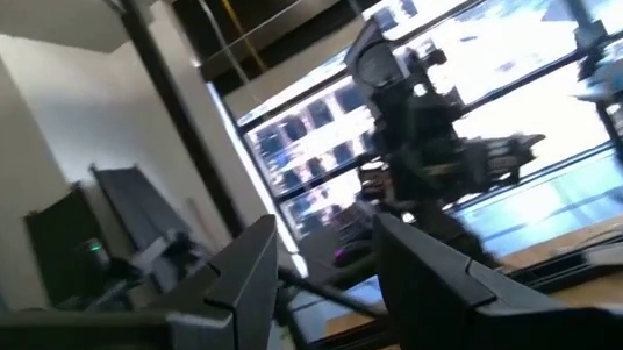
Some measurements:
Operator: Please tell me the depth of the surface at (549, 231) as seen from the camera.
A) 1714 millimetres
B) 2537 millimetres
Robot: B)
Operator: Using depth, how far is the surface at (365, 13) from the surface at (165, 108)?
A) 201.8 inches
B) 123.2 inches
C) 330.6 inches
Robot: B)
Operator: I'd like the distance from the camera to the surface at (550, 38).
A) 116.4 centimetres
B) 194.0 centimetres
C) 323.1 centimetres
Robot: C)
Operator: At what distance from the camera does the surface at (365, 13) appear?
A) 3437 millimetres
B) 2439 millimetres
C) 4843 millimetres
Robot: A)
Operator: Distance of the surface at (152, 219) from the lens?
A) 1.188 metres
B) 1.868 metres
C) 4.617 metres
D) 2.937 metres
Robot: D)
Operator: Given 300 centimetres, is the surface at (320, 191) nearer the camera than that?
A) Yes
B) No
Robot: B)
